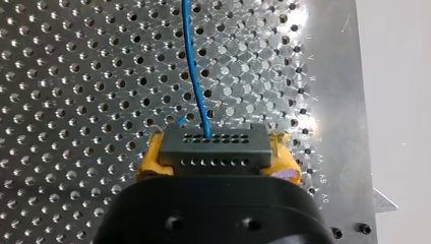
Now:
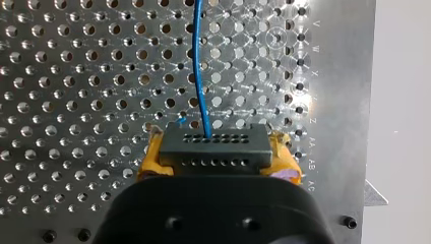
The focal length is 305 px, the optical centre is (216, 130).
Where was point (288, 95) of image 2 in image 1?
[293, 119]
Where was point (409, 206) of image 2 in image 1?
[417, 209]
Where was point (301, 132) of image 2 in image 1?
[309, 151]
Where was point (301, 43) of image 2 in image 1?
[299, 75]
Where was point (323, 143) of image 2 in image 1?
[331, 159]
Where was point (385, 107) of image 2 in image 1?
[381, 121]
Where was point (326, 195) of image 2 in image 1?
[340, 205]
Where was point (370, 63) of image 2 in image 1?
[361, 85]
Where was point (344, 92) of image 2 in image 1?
[342, 112]
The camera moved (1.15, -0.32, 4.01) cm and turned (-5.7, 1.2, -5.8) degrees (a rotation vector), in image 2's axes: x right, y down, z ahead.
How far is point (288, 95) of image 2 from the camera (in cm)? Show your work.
Same point in image 1: (293, 119)
Lens distortion: small
Without the rotation = (293, 119) rotated by (5.7, -1.2, 5.8) degrees = (289, 96)
Parallax in x = 289 − 288 = 1 px, too small to triangulate
Depth ≈ 27.2 cm
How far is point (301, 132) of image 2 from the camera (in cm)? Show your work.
Same point in image 1: (309, 151)
Lens distortion: small
Without the rotation = (309, 151) rotated by (5.7, -1.2, 5.8) degrees = (301, 130)
Parallax in y = 130 − 132 = -2 px, too small to triangulate
Depth ≈ 27.9 cm
